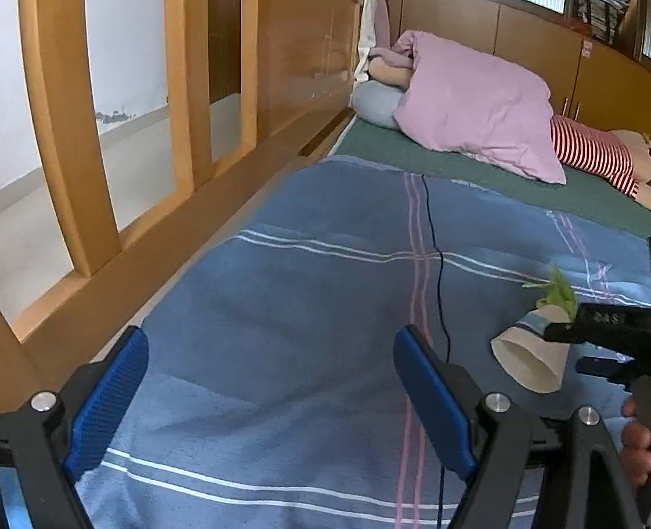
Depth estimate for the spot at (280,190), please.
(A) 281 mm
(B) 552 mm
B
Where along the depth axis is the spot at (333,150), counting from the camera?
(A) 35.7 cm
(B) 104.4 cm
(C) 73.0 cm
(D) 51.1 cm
C
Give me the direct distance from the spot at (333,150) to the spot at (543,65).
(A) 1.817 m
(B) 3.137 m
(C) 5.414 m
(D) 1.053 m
D
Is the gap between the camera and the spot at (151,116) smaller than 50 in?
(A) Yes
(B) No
B
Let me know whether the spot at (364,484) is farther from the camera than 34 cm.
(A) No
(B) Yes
A
